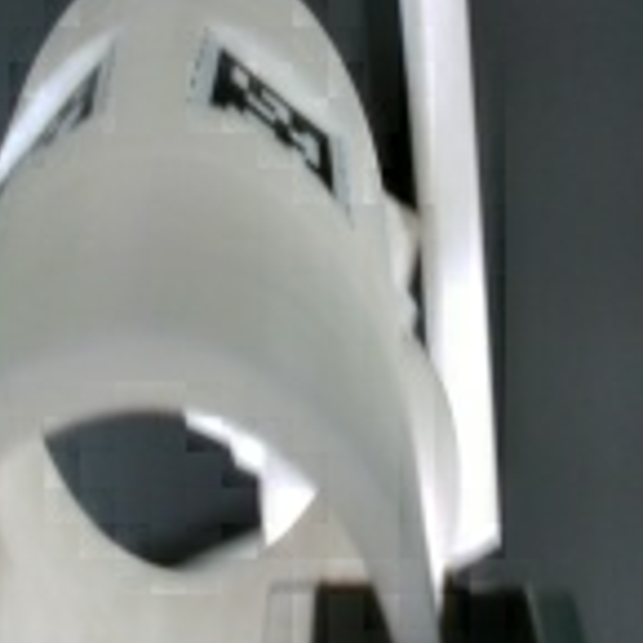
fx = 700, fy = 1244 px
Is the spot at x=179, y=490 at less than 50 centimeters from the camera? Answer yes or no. Yes.
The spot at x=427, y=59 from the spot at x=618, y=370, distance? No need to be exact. ~15 centimeters.
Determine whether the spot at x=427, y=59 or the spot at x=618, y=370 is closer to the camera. The spot at x=427, y=59.
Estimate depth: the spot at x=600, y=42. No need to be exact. ~34 centimeters.
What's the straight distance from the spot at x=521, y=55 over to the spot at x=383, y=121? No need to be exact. ~7 centimeters.
